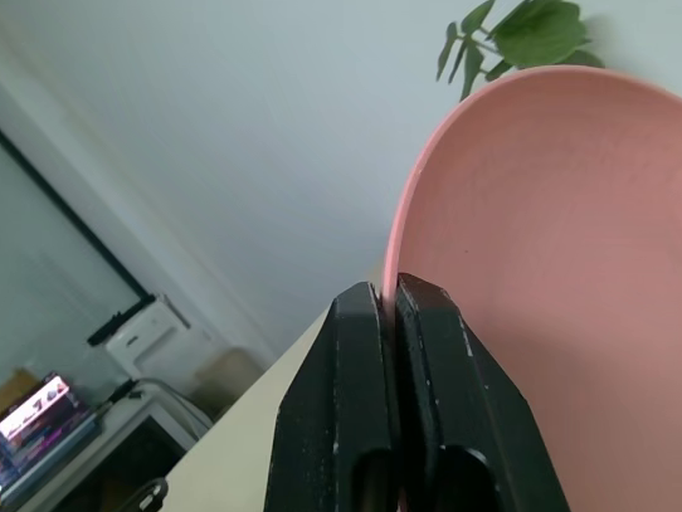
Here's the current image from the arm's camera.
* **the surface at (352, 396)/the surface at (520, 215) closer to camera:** the surface at (352, 396)
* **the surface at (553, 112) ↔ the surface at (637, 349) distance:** 7 cm
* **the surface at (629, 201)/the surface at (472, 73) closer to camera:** the surface at (629, 201)
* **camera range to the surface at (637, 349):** 14 cm
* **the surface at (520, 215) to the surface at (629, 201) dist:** 5 cm
